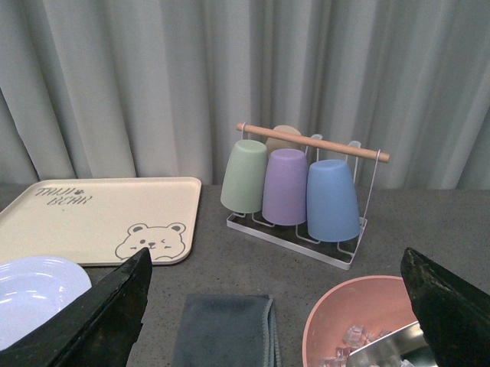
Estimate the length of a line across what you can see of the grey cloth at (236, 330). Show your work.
Actual size ≈ 12.4 cm
Edges: (178, 330), (276, 330)
Size in pixels = 276 − 178 = 98 px
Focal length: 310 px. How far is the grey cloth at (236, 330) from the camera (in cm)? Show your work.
Distance from the camera = focal length × actual size / size in pixels = 310 × 12.4 / 98 = 39.2 cm
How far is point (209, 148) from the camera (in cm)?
69.3
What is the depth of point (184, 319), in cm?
39.7
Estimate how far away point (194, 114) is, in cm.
64.3
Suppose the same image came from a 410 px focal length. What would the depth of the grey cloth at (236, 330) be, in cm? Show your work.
Distance from the camera = focal length × actual size / size in pixels = 410 × 12.4 / 98 = 51.9 cm
